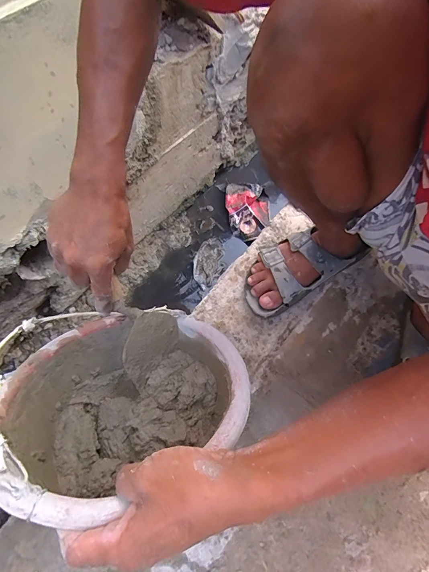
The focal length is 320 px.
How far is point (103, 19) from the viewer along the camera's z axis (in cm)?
29.6

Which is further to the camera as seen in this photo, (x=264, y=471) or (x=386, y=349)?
(x=386, y=349)

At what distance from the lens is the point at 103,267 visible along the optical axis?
0.323 metres

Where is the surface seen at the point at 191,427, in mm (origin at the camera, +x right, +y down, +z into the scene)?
(-24, 152, 347)

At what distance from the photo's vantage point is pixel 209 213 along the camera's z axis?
41.53 inches

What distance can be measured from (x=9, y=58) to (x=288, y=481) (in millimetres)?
536

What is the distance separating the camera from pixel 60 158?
1.782ft

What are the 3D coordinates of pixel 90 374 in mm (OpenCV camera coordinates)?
(-162, 116, 423)

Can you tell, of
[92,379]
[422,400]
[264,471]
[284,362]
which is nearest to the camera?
[264,471]

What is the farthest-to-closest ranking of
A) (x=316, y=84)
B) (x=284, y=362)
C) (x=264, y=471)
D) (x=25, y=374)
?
(x=284, y=362) → (x=25, y=374) → (x=264, y=471) → (x=316, y=84)

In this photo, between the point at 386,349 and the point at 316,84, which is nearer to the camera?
the point at 316,84

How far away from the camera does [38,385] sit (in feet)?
1.214

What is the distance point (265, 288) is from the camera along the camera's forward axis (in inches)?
21.46

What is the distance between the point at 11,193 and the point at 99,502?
0.474m

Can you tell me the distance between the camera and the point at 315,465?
0.225 meters

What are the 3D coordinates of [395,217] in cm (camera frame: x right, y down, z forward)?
(21.3, -8.0, 38.0)

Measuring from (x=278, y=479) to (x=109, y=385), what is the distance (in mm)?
286

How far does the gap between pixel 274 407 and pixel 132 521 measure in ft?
1.047

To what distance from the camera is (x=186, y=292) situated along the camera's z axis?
0.930 meters

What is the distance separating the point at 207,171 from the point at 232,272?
569 mm

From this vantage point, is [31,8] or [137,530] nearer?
[137,530]

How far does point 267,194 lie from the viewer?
105.2 cm

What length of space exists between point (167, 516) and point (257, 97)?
0.290 metres
